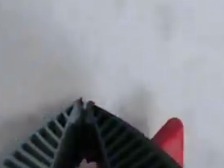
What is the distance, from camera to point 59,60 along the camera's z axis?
11.3 cm

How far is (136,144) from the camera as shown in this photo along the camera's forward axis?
0.102m

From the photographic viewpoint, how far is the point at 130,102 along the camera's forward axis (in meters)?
0.121

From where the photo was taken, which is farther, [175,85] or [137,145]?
[175,85]

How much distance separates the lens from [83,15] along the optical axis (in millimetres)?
112

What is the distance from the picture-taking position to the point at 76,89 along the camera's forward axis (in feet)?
0.381

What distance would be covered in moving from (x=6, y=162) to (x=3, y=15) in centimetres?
4.2

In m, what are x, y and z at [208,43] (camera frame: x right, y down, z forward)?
(0.033, -0.014, 0.124)

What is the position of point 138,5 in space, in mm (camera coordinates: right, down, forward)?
(8, -25, 116)

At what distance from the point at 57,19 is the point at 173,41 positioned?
3.9 centimetres

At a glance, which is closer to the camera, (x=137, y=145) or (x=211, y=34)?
(x=137, y=145)

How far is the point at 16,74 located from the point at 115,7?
37 mm

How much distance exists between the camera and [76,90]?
116 mm

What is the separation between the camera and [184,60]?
0.123 m

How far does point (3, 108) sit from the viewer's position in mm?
112
